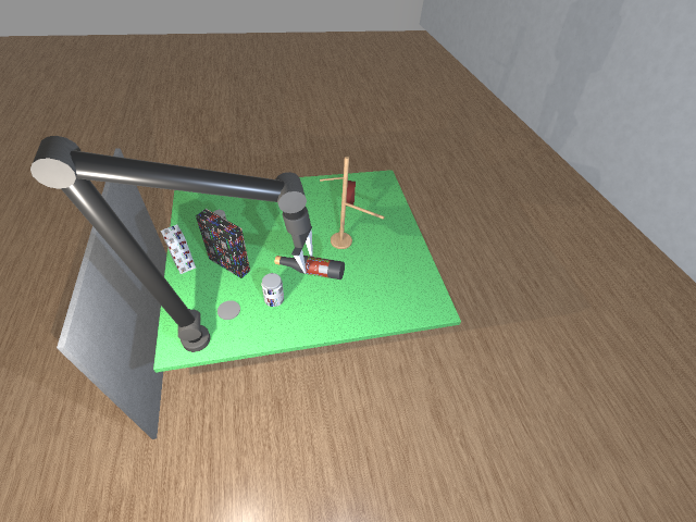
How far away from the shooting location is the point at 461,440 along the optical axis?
6.246 ft

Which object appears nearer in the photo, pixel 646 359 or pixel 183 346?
pixel 183 346

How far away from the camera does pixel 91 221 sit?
36.45 inches

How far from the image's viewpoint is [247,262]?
1.632m

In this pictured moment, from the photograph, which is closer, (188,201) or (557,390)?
(188,201)

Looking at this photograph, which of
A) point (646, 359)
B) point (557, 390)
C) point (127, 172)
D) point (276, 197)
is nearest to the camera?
point (127, 172)

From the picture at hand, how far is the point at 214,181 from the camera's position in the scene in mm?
944

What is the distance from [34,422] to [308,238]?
5.556 ft

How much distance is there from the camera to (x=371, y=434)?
189.8cm

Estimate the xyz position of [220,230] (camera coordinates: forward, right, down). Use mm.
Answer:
(1476, -481, -117)

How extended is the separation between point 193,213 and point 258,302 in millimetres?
633

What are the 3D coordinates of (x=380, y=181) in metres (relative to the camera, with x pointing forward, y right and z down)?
(2.139, 0.175, -0.436)

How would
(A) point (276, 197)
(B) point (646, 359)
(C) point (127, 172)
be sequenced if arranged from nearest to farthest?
(C) point (127, 172), (A) point (276, 197), (B) point (646, 359)

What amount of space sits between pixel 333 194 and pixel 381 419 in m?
1.163

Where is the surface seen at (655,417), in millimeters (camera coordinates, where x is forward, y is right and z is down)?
(2039, 1596, 811)

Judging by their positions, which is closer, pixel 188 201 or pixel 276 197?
pixel 276 197

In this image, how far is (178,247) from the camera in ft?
5.080

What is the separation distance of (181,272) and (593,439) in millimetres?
2111

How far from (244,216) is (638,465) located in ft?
7.342

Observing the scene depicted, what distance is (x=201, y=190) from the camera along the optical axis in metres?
0.946

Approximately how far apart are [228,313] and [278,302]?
0.197 m

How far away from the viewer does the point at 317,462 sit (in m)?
1.803

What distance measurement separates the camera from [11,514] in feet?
5.276
